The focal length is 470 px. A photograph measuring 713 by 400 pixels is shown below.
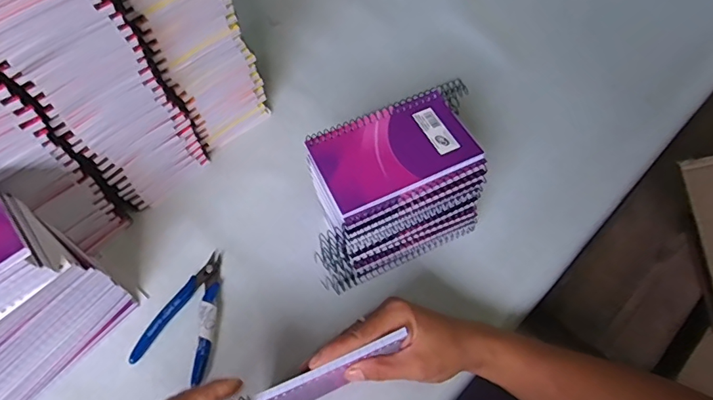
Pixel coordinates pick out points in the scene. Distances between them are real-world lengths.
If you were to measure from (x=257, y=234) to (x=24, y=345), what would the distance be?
0.699 feet

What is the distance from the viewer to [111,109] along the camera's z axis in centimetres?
40.8

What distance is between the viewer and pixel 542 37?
2.417ft

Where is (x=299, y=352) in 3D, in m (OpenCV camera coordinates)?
(-0.052, 0.138, 0.429)

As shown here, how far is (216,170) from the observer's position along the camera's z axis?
53.2cm

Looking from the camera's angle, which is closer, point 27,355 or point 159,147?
point 27,355

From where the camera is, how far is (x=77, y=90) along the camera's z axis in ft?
1.23

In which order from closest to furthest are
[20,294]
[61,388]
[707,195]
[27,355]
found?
[20,294], [27,355], [61,388], [707,195]

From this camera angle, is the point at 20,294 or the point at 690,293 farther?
the point at 690,293

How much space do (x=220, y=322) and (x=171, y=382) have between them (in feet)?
0.21

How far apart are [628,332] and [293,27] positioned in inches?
38.17

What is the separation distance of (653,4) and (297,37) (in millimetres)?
560

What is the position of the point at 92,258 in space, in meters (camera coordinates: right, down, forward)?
(-0.268, 0.060, 0.481)

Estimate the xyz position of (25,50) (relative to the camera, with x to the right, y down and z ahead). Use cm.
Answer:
(-22.9, -10.4, 32.7)

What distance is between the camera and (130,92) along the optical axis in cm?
40.9

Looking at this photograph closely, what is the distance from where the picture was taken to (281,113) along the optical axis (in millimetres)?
569

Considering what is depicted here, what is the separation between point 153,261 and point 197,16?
0.24 meters

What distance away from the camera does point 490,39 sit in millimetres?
618

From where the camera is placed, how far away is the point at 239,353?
0.43m

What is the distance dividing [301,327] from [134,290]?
0.558 feet

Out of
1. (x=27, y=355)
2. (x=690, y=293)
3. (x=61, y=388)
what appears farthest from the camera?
(x=690, y=293)

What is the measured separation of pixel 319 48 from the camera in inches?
24.63
